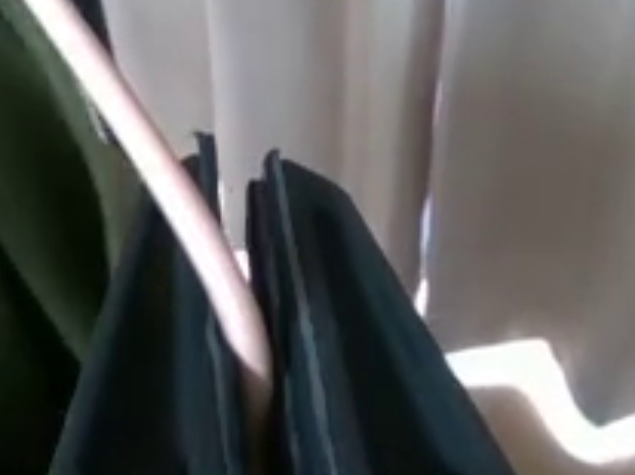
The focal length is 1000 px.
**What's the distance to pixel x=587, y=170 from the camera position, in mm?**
829 millimetres

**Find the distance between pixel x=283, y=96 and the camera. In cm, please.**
92.2 centimetres

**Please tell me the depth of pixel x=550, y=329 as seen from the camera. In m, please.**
1.029 metres

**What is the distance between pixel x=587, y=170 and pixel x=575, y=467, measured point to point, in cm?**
38.6 centimetres

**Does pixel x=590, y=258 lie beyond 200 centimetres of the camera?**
No

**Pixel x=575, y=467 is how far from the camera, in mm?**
1077 millimetres

